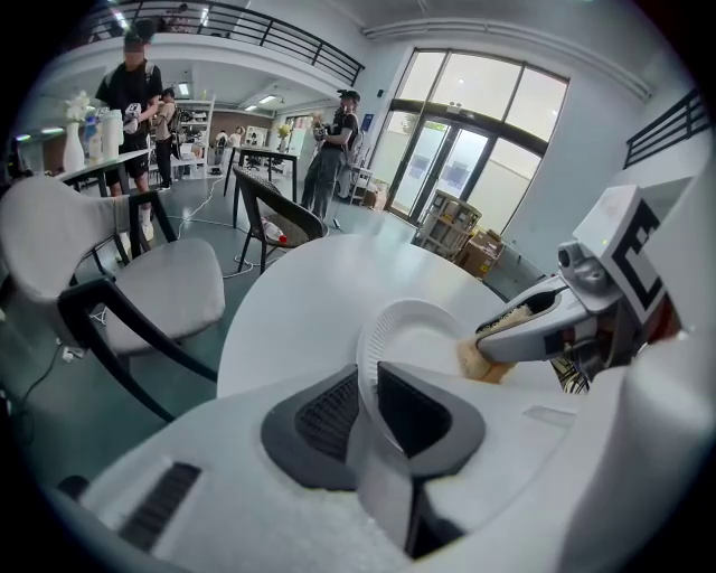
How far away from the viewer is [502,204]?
8.056 feet

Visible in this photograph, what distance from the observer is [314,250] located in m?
0.21

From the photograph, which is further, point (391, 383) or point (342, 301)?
point (342, 301)

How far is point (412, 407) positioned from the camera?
7.3 cm

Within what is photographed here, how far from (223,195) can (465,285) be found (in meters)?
2.87

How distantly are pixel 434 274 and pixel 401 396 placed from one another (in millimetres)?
254

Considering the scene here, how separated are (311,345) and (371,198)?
12.283 ft

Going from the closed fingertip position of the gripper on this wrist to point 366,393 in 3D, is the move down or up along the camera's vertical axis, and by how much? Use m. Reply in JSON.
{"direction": "down", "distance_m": 0.022}

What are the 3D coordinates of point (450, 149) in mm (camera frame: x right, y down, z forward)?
(1776, -2720, 2642)

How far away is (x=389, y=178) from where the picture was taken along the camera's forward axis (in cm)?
362.4

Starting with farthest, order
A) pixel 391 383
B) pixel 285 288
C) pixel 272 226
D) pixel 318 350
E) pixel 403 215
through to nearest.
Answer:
pixel 403 215 > pixel 272 226 > pixel 285 288 > pixel 318 350 > pixel 391 383

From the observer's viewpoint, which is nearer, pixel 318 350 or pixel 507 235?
pixel 318 350

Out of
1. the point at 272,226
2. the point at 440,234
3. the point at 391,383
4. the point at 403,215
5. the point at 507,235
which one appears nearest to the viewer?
the point at 391,383

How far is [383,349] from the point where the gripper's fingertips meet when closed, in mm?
27

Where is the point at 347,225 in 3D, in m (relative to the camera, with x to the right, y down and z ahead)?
(-0.207, -0.826, 2.300)

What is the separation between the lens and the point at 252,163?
309.0 cm

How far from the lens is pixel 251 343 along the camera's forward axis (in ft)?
0.33

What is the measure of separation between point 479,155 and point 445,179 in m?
0.84

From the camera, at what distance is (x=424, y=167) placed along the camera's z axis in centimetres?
312.0

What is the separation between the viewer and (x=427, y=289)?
24.7 centimetres

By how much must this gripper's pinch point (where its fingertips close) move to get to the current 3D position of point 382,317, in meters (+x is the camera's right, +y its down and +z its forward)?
(0.010, -0.024, 0.038)

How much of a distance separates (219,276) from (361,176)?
11.773 ft

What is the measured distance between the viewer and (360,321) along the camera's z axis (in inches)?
6.04

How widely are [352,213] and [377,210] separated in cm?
94.7

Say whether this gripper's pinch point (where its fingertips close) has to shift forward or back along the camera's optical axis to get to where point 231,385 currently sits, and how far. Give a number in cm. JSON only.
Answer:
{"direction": "back", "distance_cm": 3.4}

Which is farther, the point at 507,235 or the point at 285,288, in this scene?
the point at 507,235

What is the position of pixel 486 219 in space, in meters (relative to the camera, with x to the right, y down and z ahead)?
(2.410, -1.250, 2.743)
